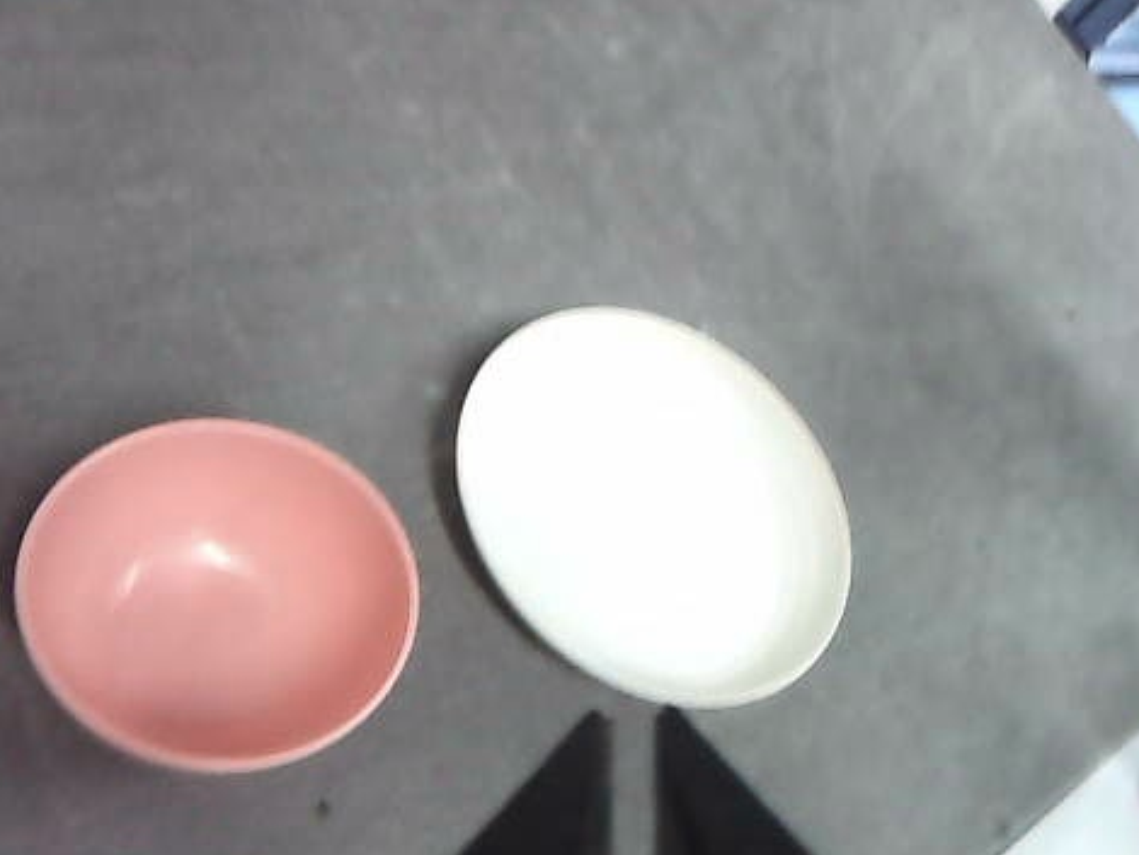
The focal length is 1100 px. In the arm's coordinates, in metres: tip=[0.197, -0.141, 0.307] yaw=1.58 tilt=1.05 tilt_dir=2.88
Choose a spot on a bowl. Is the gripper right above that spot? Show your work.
Bowl: pixel (216, 589)
Spot straight below the gripper: below the image
Offset right in the image ≈ -0.042 m
Offset up in the image ≈ 0.156 m
Image right, in the arm's axes = (cos(yaw), sin(yaw)) = (cos(1.58), sin(1.58)) = (-0.009, 1.000)
Image up, in the arm's axes = (-sin(yaw), cos(yaw)) = (-1.000, -0.009)
Move = offset right × image right + offset up × image up = -0.042 × (-0.009, 1.000) + 0.156 × (-1.000, -0.009) = (-0.156, -0.043) m
Target = tip + move = (0.197, -0.141) + (-0.156, -0.043) = (0.041, -0.184) m
Length of the move = √((-0.156)² + (-0.043)²) = 0.162 m
Lined up (within 0.02 m)? 0.162 ≥ 0.02, so no
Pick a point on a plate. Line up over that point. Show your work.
Plate: pixel (650, 502)
Spot straight below the gripper: below the image
Offset right in the image ≈ 0.136 m
Offset up in the image ≈ 0.250 m
Image right, in the arm's axes = (cos(yaw), sin(yaw)) = (cos(1.58), sin(1.58)) = (-0.009, 1.000)
Image up, in the arm's axes = (-sin(yaw), cos(yaw)) = (-1.000, -0.009)
Move = offset right × image right + offset up × image up = 0.136 × (-0.009, 1.000) + 0.250 × (-1.000, -0.009) = (-0.251, 0.134) m
Target = tip + move = (0.197, -0.141) + (-0.251, 0.134) = (-0.054, -0.007) m
Length of the move = √((-0.251)² + 0.134²) = 0.285 m
Lined up before moving (within 0.02 m)? 0.285 ≥ 0.02, so no
